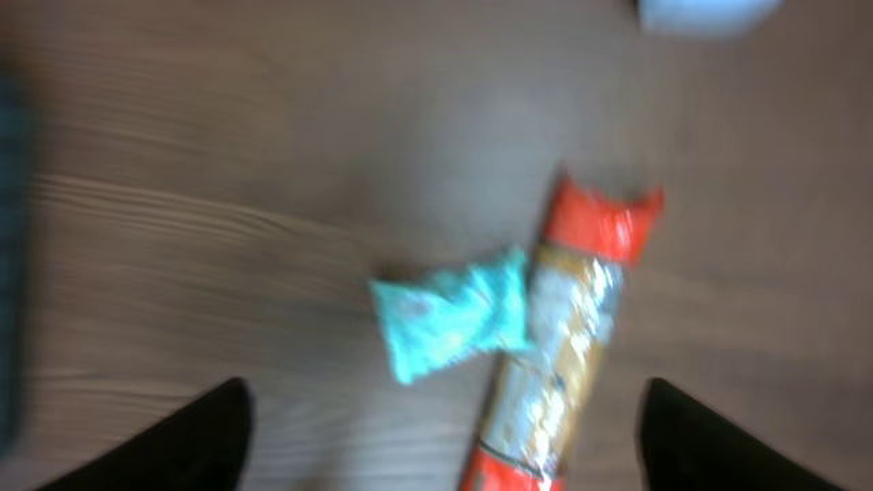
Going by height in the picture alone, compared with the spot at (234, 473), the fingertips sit higher.
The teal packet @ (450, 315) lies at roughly 354 mm from the camera.
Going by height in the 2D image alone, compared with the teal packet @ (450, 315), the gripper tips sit lower.
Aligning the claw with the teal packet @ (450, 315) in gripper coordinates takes 9 mm right and 133 mm down.
